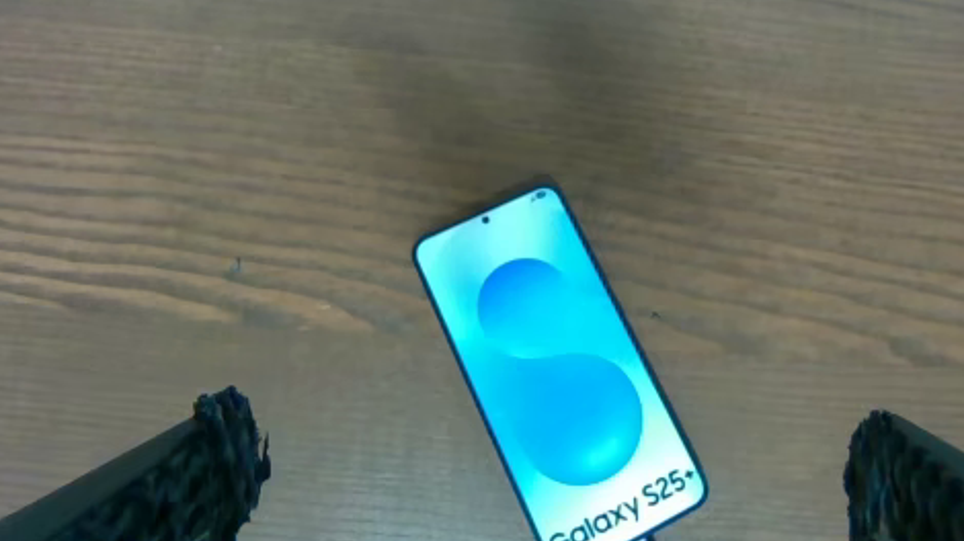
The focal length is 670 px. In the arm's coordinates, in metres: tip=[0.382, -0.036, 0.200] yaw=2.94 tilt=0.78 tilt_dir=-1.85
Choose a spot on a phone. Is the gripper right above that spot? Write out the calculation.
Phone: pixel (601, 468)
Spot straight below the gripper: (514, 439)
Gap right in the picture ≈ 0.037 m
Gap up in the picture ≈ -0.012 m
Picture right, in the arm's axes = (cos(yaw), sin(yaw)) = (cos(2.94), sin(2.94)) = (-0.980, 0.200)
Picture up, in the arm's axes = (-sin(yaw), cos(yaw)) = (-0.200, -0.980)
Move = gap right × picture right + gap up × picture up = 0.037 × (-0.980, 0.200) + (-0.012) × (-0.200, -0.980) = (-0.034, 0.019) m
Goal = tip + move = (0.382, -0.036) + (-0.034, 0.019) = (0.348, -0.017) m
Distance to move = √((-0.034)² + 0.019²) = 0.039 m
Lined up (within 0.02 m)? 0.039 ≥ 0.02, so no
